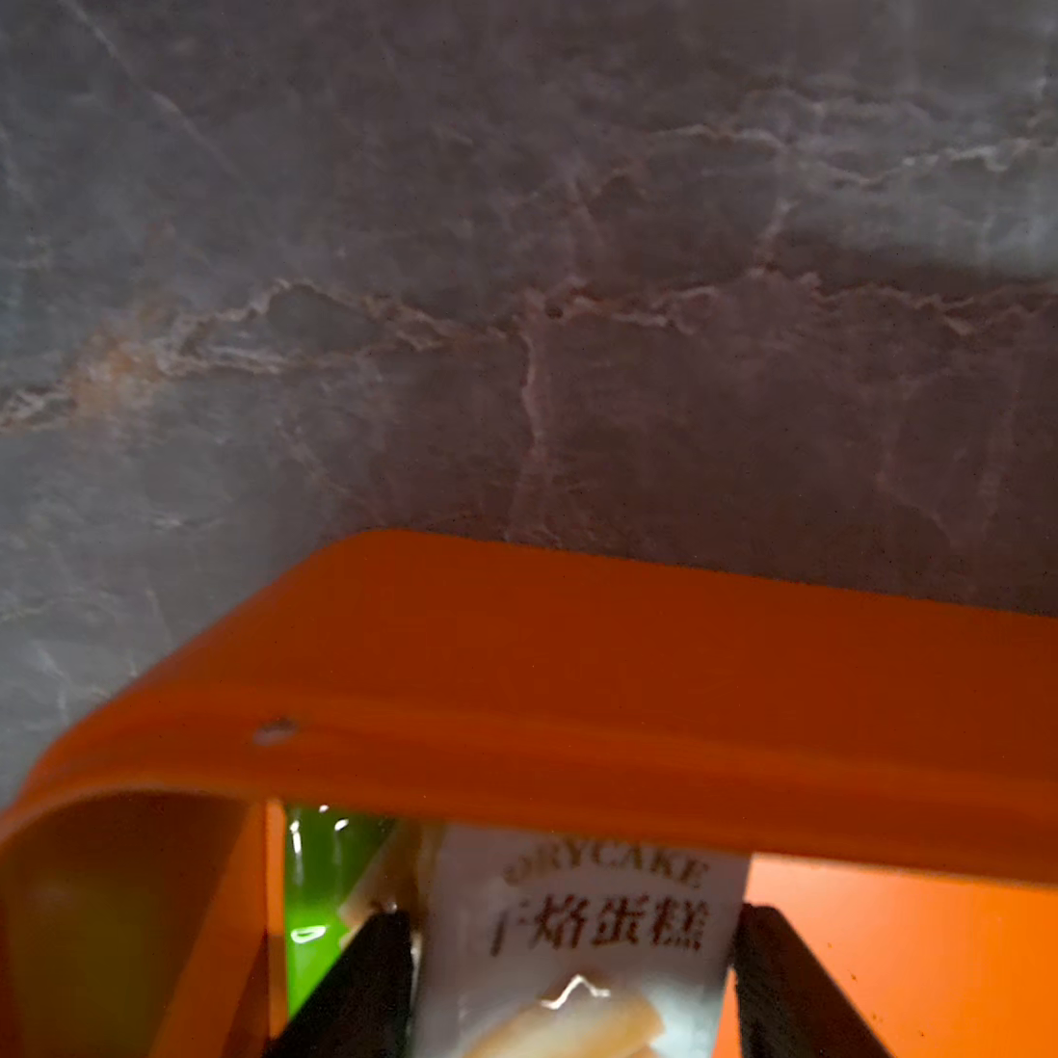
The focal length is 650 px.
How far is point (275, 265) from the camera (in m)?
0.092
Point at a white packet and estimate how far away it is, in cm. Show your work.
Position in the image: (576, 933)
Endpoints: (418, 986), (716, 1021)
Size in pixels = sqrt((716 - 418)^2 + (1021 - 986)^2) = 300 px
True size: about 3.8 cm
Distance from the camera = focal length * true size / size in pixels = 650 * 3.8 / 300 = 8.2 cm
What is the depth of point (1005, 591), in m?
0.102
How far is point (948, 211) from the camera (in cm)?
8.8
